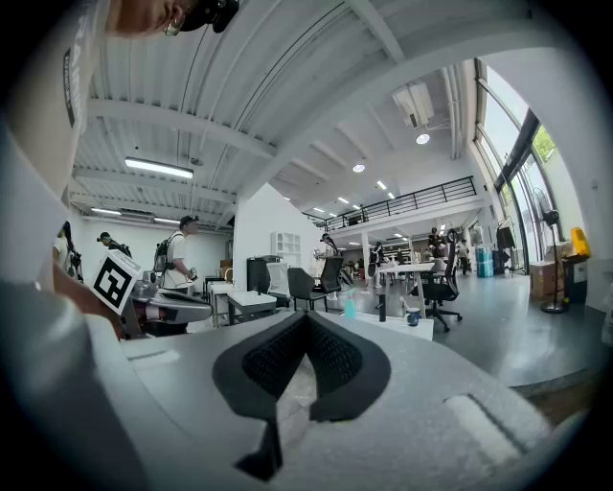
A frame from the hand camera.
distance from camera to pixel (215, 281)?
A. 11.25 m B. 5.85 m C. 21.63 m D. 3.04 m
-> D. 3.04 m
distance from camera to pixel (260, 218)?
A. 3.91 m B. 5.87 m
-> A. 3.91 m
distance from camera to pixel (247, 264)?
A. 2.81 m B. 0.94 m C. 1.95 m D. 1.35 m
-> A. 2.81 m
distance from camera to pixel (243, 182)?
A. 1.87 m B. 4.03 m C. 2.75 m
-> C. 2.75 m
